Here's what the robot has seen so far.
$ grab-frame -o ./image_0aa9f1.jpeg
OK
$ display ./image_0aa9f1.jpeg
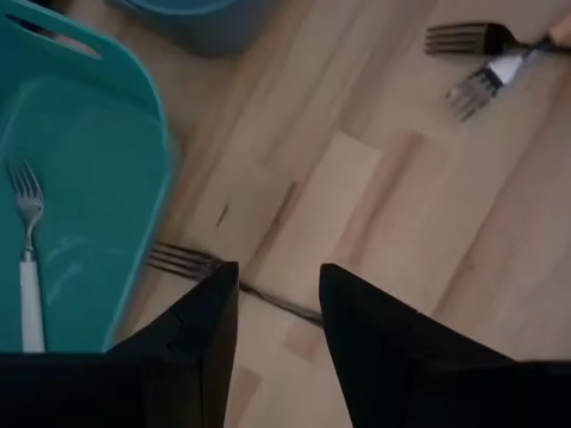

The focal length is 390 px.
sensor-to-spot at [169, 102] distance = 301 millimetres
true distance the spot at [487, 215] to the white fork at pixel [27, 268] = 365 millimetres
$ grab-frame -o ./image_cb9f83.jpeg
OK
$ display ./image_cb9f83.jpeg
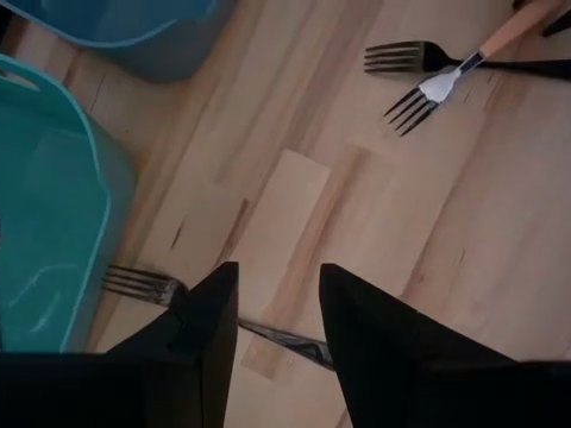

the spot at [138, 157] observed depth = 303 millimetres
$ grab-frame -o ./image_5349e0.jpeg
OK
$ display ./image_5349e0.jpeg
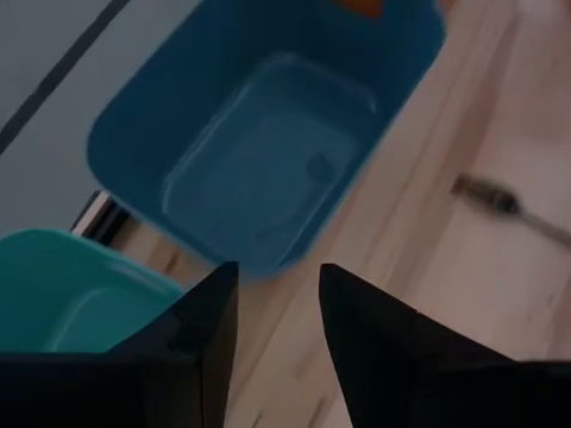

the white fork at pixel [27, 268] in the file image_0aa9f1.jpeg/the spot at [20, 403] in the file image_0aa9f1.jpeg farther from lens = the white fork at pixel [27, 268] in the file image_0aa9f1.jpeg
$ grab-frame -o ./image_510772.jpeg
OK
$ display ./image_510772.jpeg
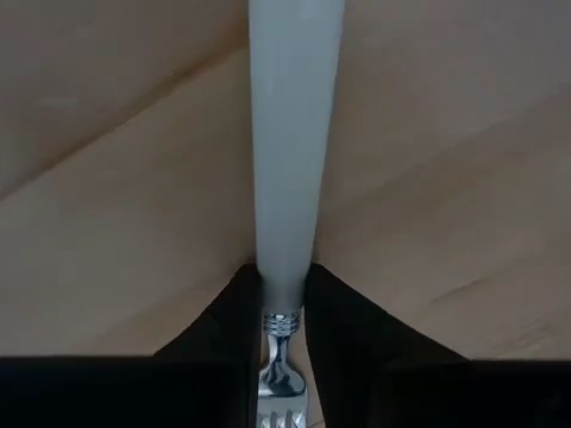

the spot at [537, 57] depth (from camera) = 78 millimetres
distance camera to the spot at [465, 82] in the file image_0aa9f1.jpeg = 307 millimetres
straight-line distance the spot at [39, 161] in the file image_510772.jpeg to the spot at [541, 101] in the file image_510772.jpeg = 101 millimetres
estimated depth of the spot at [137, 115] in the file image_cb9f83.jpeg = 303 millimetres
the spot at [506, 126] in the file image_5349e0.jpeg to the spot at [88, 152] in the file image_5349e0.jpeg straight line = 395 millimetres
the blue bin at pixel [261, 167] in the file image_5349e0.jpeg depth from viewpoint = 388 millimetres
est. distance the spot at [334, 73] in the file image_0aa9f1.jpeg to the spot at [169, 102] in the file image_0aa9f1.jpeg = 132 millimetres
